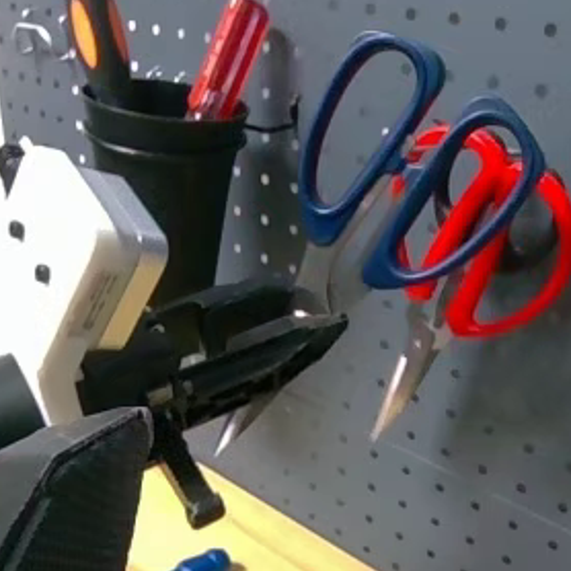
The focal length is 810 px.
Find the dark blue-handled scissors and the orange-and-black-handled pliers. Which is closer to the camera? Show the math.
Dark blue-handled scissors: at (356, 253), depth ≈ 33.4 cm
Orange-and-black-handled pliers: at (91, 11), depth ≈ 37.3 cm
Depths: 33.4 < 37.3
Closer: dark blue-handled scissors
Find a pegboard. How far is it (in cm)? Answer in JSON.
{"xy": [539, 496], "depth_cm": 44.2}
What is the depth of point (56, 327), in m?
0.221
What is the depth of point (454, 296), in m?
0.369
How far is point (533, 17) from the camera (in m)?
0.341
